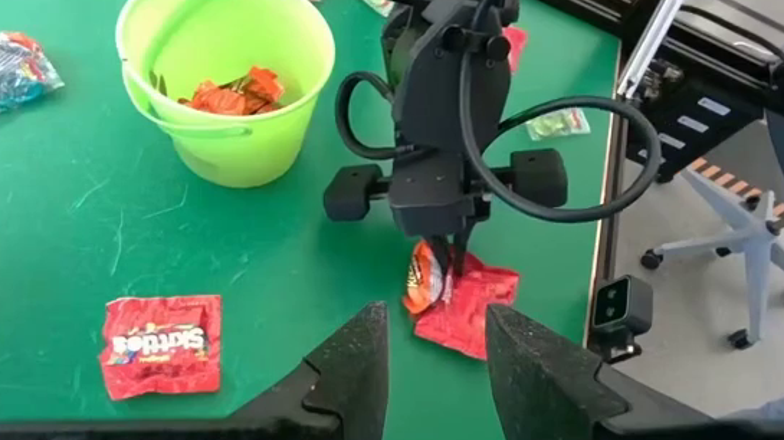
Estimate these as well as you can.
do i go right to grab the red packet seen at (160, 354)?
nope
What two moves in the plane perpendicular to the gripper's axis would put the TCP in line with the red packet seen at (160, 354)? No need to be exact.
left by 0.18 m and down by 0.13 m
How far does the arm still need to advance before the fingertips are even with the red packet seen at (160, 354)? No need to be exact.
0.18 m
